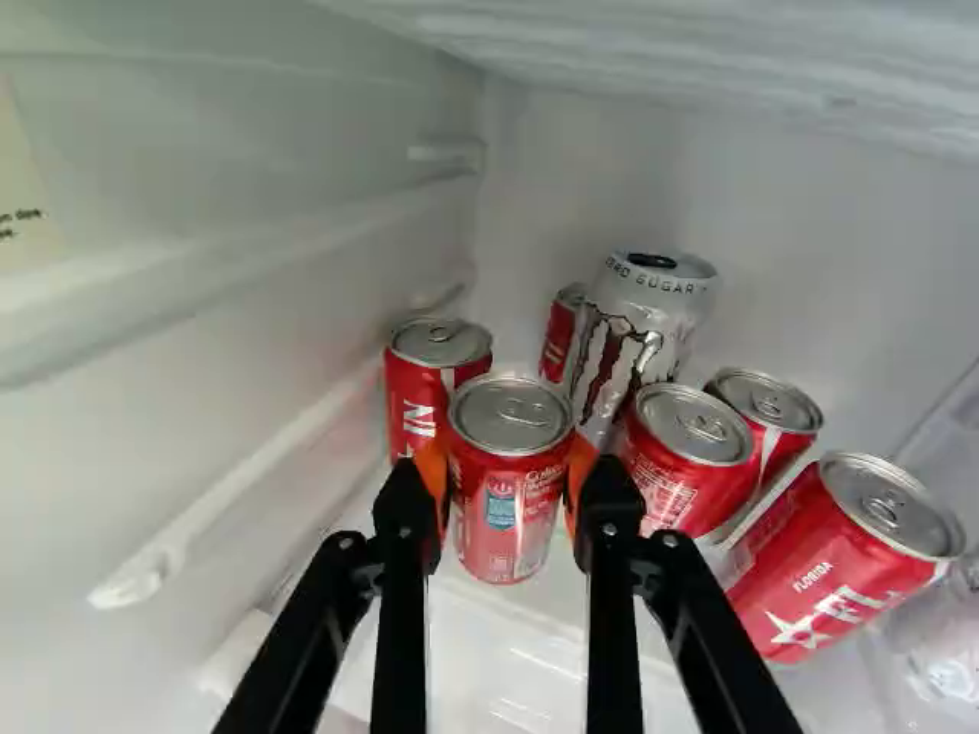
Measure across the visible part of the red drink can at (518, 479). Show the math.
Actual span ≈ 4.5 cm
Endpoints: (453, 479), (563, 479)
Apparent span = 563 − 453 = 110 px
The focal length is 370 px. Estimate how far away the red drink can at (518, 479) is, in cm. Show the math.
Depth = focal length × actual span ÷ apparent span = 370 × 4.5 ÷ 110 = 15.1 cm
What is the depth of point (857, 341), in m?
0.26
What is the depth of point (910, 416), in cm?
26.7
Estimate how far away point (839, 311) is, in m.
0.25
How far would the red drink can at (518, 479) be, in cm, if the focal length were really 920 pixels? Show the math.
Depth = focal length × actual span ÷ apparent span = 920 × 4.5 ÷ 110 = 37.6 cm
